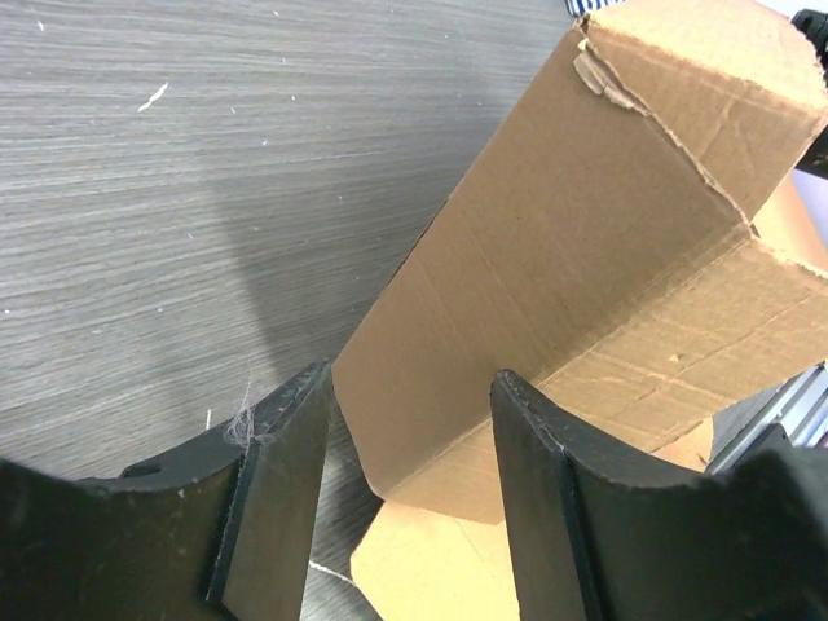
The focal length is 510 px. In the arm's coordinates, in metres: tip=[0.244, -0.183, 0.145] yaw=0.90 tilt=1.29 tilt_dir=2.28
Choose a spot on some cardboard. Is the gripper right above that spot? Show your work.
Cardboard: pixel (593, 261)
Spot straight below the gripper: (261, 422)
Offset right in the picture ≈ 0.022 m
Offset up in the picture ≈ 0.020 m
Picture right, in the arm's axes = (cos(yaw), sin(yaw)) = (cos(0.90), sin(0.90)) = (0.622, 0.783)
Picture up, in the arm's axes = (-sin(yaw), cos(yaw)) = (-0.783, 0.622)
Move = offset right × picture right + offset up × picture up = 0.022 × (0.622, 0.783) + 0.020 × (-0.783, 0.622) = (-0.002, 0.030) m
Goal = tip + move = (0.244, -0.183) + (-0.002, 0.030) = (0.242, -0.153) m
Distance to move = √((-0.002)² + 0.030²) = 0.030 m
Lined up (within 0.02 m)? 0.030 ≥ 0.02, so no
